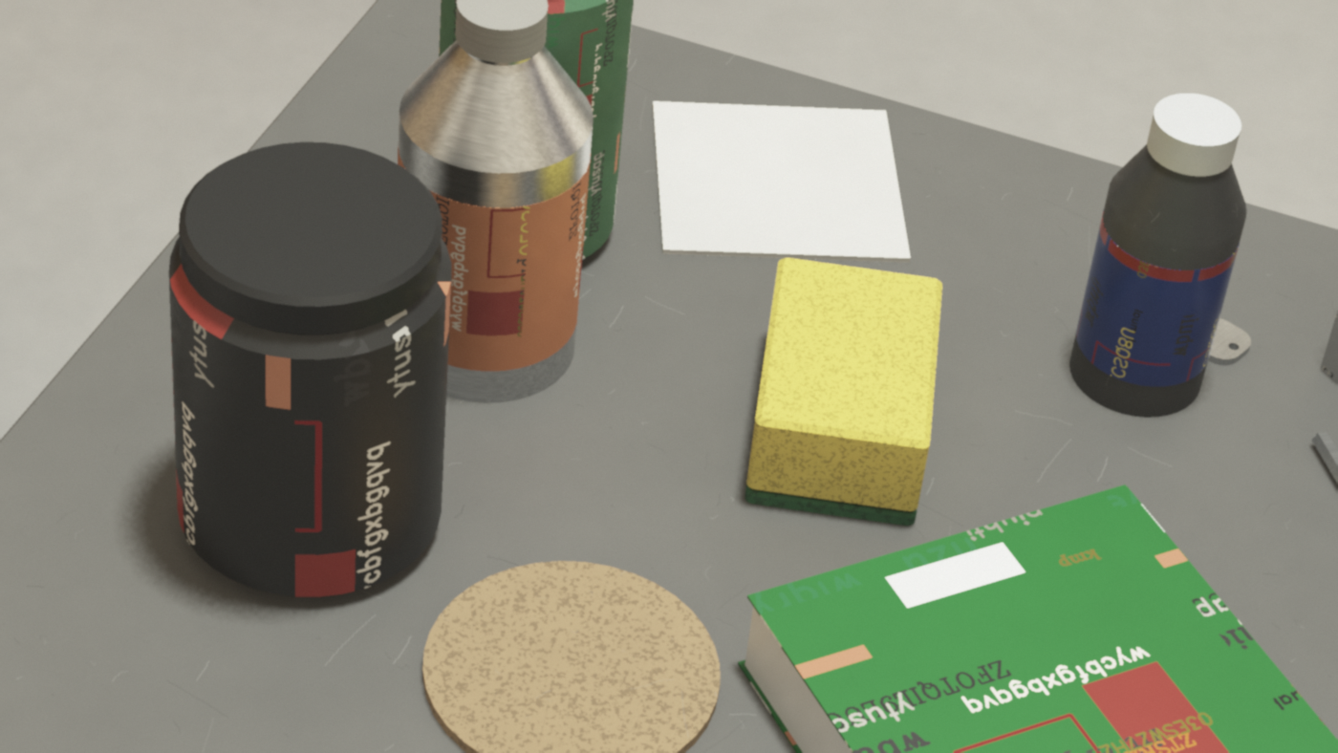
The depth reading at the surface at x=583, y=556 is 100.2 centimeters.
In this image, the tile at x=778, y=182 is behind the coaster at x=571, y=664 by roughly 20.3 centimeters.
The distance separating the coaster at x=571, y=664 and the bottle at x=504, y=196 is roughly 15.8 centimeters.
